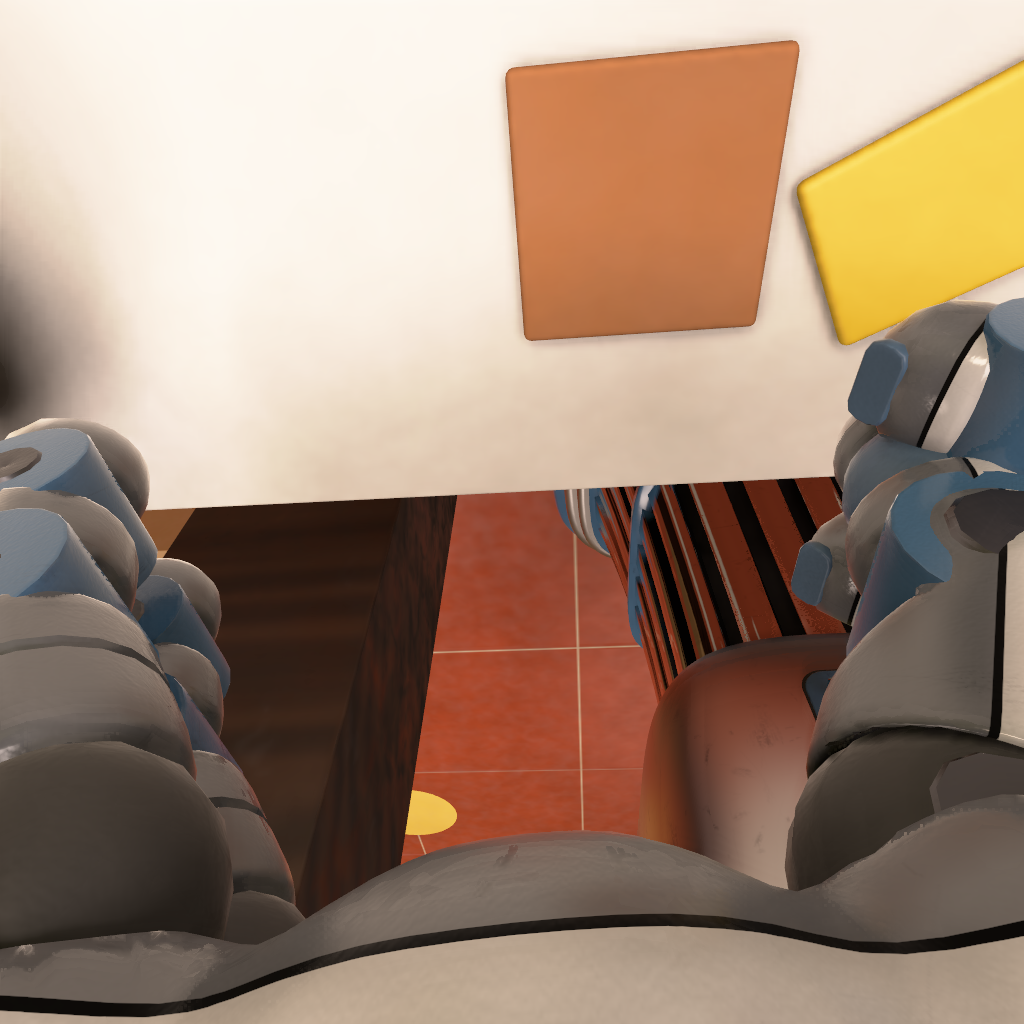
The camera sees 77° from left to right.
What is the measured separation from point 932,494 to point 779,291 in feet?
0.523

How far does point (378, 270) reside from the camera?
0.706 ft

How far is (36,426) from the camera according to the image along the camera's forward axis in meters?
0.098

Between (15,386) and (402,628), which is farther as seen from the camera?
(402,628)

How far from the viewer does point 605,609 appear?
142.5 centimetres

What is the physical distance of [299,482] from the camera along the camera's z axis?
272 mm

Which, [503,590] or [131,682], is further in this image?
[503,590]

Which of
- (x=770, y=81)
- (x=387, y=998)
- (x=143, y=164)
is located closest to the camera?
(x=387, y=998)

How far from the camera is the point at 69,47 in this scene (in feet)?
0.586

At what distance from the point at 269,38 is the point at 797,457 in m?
0.227

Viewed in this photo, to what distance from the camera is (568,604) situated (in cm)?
141.8

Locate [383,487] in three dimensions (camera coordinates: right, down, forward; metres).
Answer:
(-0.055, -0.010, 0.273)

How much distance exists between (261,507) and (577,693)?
1.241 metres

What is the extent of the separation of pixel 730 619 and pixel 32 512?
506 mm

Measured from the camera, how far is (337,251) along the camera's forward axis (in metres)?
0.212

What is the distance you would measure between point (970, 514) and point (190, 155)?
0.730ft

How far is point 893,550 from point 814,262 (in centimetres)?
16.9

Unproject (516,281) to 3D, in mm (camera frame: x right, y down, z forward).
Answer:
(2, -78, 216)

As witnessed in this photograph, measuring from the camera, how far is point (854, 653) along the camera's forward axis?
2.75 inches

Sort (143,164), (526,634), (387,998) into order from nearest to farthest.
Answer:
(387,998) → (143,164) → (526,634)

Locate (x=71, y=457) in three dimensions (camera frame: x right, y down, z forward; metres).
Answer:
(-0.060, -0.007, 0.087)

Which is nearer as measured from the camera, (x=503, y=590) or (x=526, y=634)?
(x=503, y=590)

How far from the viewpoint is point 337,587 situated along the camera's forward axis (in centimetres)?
45.4
